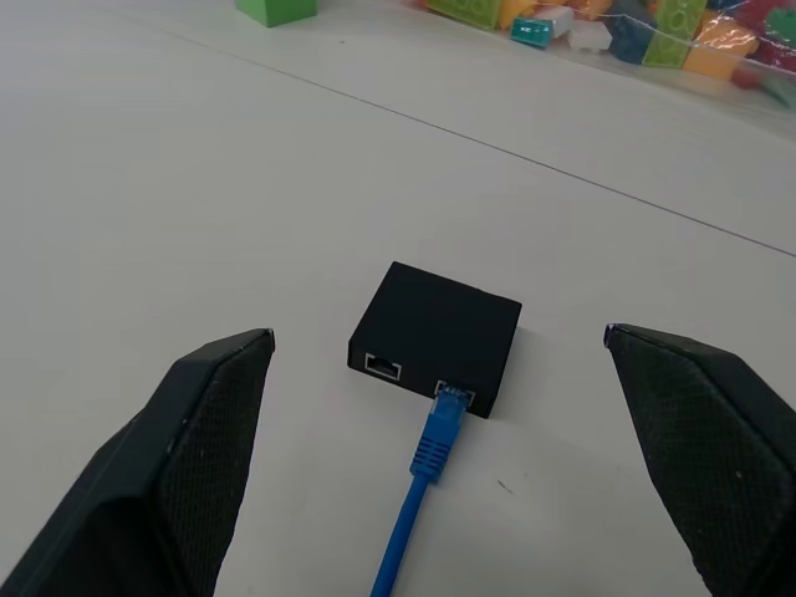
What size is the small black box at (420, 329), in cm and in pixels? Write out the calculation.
Actual size: about 4.9 cm
Endpoints: (367, 310), (505, 361)
Size in pixels = sqrt((505 - 367)^2 + (361 - 310)^2) = 147 px
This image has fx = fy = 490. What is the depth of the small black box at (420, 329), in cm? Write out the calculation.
Depth = focal length * actual size / size in pixels = 490 * 4.9 / 147 = 16.3 cm
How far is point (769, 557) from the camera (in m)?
0.060
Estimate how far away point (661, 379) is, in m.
0.082
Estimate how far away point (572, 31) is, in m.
0.385
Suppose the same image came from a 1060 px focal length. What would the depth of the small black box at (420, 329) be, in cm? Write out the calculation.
Depth = focal length * actual size / size in pixels = 1060 * 4.9 / 147 = 35.3 cm
